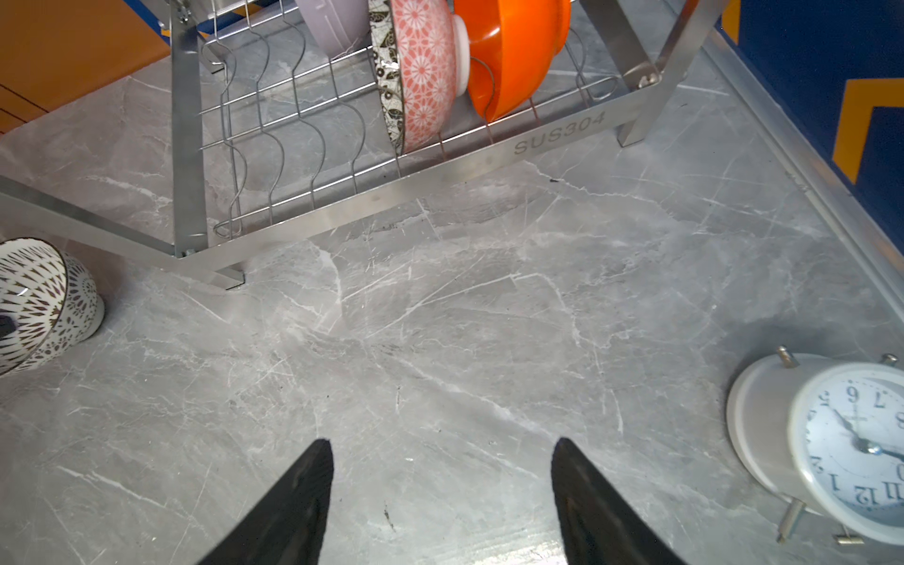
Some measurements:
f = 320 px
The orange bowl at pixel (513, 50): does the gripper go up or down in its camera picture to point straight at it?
up
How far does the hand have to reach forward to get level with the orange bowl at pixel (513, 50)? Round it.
16 cm
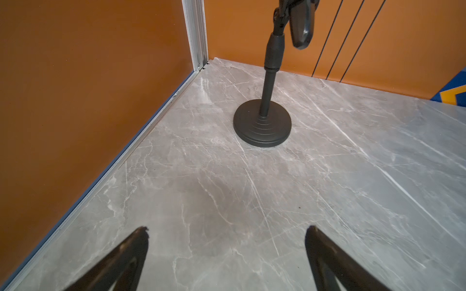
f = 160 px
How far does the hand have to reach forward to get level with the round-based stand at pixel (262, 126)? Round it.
22 cm
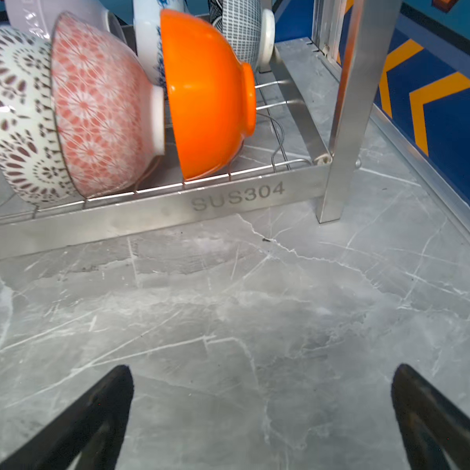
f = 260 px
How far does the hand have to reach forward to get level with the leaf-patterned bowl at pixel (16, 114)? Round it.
10 cm
